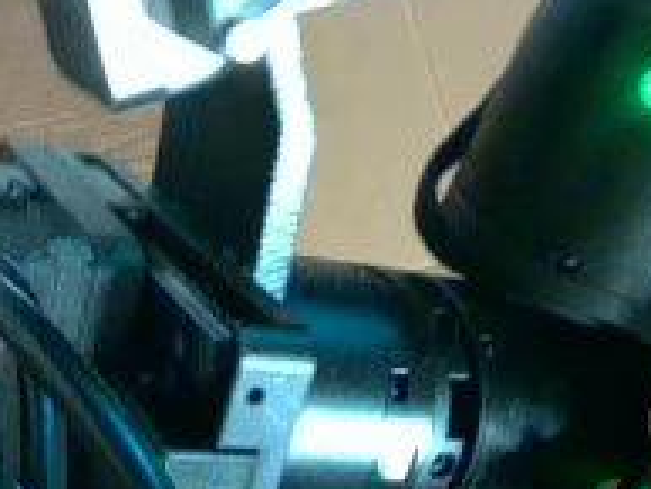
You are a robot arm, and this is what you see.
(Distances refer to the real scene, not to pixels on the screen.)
Please estimate how far pixel (369, 419) lies from pixel (241, 352). A rough figure will do. 5 cm
In terms of distance from the camera, by what margin does pixel (369, 419) exceed pixel (241, 352)? A rough figure will do. 5 cm
When you look at this picture and think about how far things are from the camera, which would you say is nearer, pixel (450, 241) or pixel (237, 446)? pixel (237, 446)
